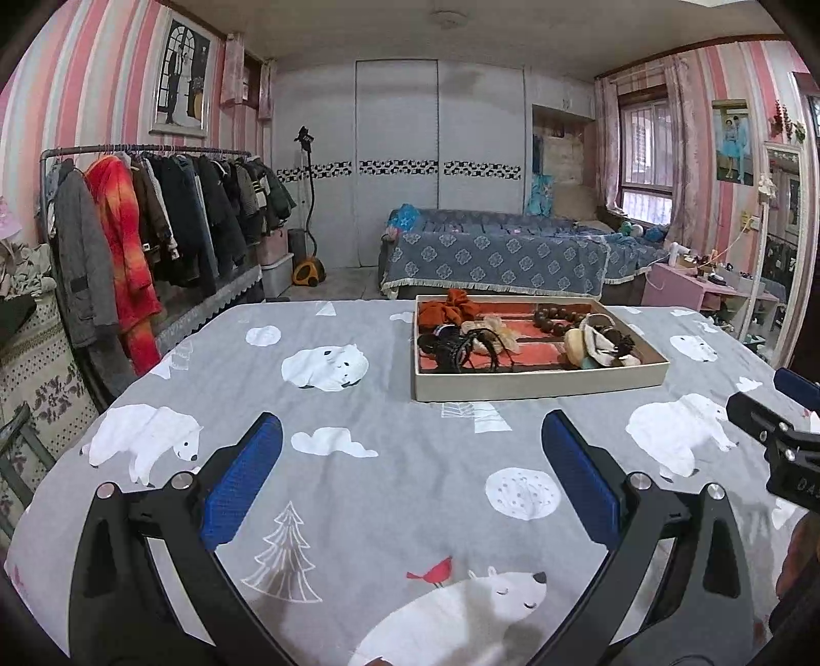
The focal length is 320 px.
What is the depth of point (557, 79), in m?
2.637
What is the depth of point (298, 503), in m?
0.203
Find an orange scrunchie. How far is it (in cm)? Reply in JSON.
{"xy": [456, 311], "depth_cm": 47.3}
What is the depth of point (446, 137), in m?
3.058
